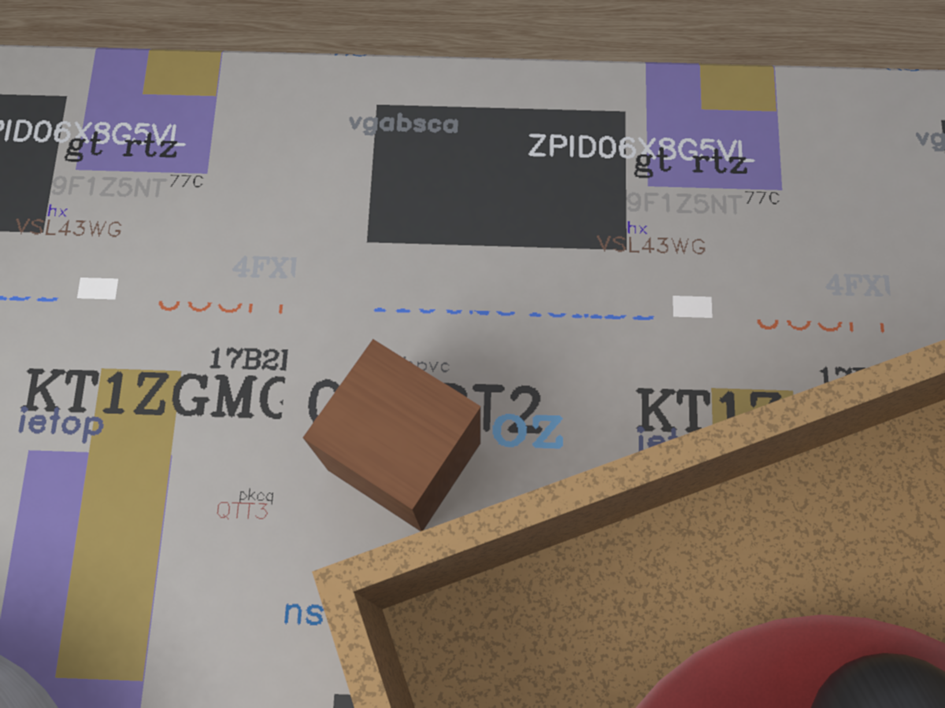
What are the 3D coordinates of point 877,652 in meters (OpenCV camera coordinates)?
(0.111, 0.082, 0.279)

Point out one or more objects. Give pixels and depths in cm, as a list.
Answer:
- block (396,434): 27.0 cm

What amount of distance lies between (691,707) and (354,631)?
0.342 feet

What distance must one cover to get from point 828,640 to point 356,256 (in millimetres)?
184

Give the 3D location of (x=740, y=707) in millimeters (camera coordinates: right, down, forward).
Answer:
(74, 97, 280)

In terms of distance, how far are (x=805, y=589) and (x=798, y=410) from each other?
83 mm

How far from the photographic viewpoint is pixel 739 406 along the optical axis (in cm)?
31.9

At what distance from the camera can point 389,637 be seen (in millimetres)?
288

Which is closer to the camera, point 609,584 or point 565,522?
point 565,522

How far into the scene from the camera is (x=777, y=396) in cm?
32.0

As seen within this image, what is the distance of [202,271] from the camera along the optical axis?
33.4 centimetres

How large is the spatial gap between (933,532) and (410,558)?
0.552ft

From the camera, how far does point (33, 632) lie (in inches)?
11.83

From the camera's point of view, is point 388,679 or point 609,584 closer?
point 388,679

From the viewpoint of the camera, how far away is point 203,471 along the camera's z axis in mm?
314

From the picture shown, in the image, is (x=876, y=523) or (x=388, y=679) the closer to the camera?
(x=388, y=679)

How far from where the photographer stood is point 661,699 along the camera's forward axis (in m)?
0.274

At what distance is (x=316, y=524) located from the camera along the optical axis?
309 mm
